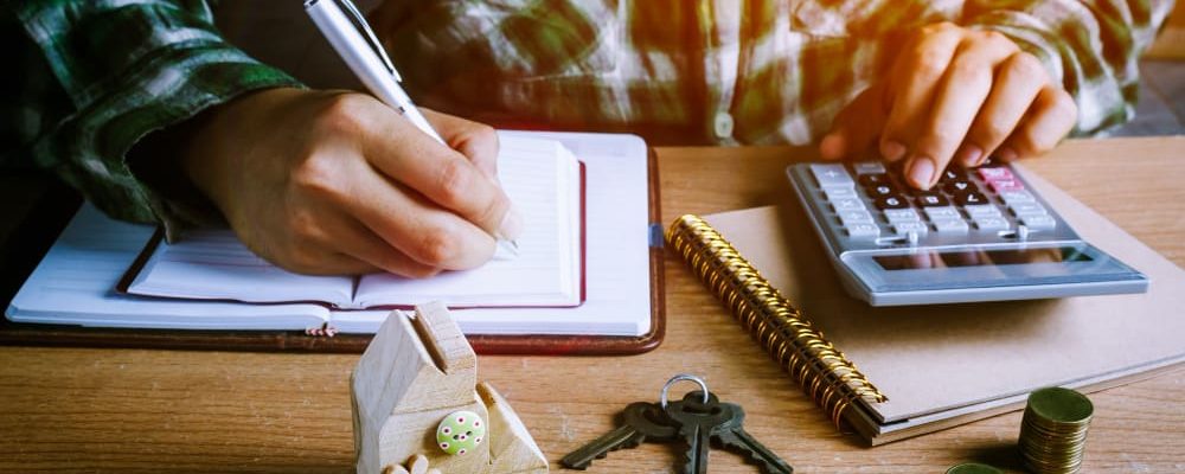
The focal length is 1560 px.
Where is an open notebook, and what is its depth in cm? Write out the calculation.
Pixel: (459, 289)
Edge pixels: (132, 293), (580, 229)
Apparent size = √((580 − 132)² + (293 − 229)²) = 453 px
Physical size ≈ 18.8 cm
Depth = focal length × physical size / apparent size = 1560 × 18.8 / 453 = 64.7 cm
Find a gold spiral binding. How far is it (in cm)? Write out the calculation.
Pixel: (770, 319)
Edge pixels: (673, 222), (853, 399)
Apparent size = √((853 − 673)² + (399 − 222)²) = 252 px
Physical size ≈ 10.2 cm
Depth = focal length × physical size / apparent size = 1560 × 10.2 / 252 = 63.1 cm
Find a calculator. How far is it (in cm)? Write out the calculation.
Pixel: (949, 236)
Edge pixels: (804, 204), (1145, 279)
Apparent size = √((1145 − 804)² + (279 − 204)²) = 349 px
Physical size ≈ 14.6 cm
Depth = focal length × physical size / apparent size = 1560 × 14.6 / 349 = 65.3 cm
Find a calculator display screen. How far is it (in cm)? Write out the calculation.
Pixel: (981, 258)
Edge pixels: (872, 258), (1086, 254)
Apparent size = √((1086 − 872)² + (258 − 254)²) = 214 px
Physical size ≈ 8.7 cm
Depth = focal length × physical size / apparent size = 1560 × 8.7 / 214 = 63.4 cm
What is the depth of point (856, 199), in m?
0.69
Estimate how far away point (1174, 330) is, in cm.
62.9
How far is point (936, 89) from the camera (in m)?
0.74
